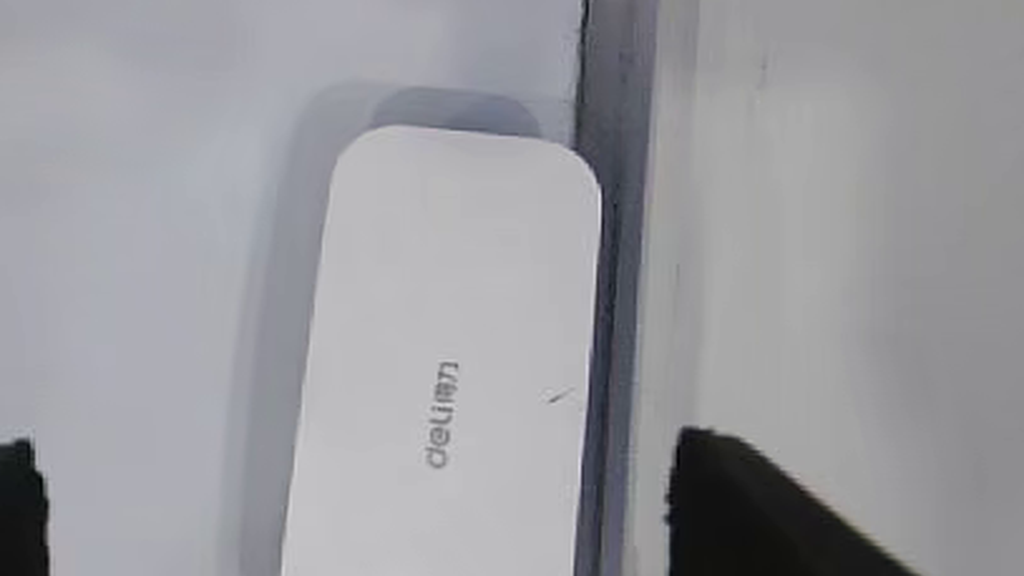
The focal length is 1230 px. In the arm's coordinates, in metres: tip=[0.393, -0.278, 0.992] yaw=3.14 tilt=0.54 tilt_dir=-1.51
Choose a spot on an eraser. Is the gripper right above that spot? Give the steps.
Eraser: pixel (439, 436)
Going straight down, the gripper lands at: (365, 454)
Offset right in the image: about 0.015 m
Offset up in the image: about 0.004 m
Image right, in the arm's axes = (cos(yaw), sin(yaw)) = (cos(3.14), sin(3.14)) = (-1.000, 0.002)
Image up, in the arm's axes = (-sin(yaw), cos(yaw)) = (-0.002, -1.000)
Move = offset right * image right + offset up * image up = 0.015 * (-1.000, 0.002) + 0.004 * (-0.002, -1.000) = (-0.015, -0.004) m
Goal = tip + move = (0.393, -0.278) + (-0.015, -0.004) = (0.378, -0.282) m
Length of the move = sqrt((-0.015)^2 + (-0.004)^2) = 0.016 m
Lined up (within 0.02 m)? 0.016 < 0.02, so yes
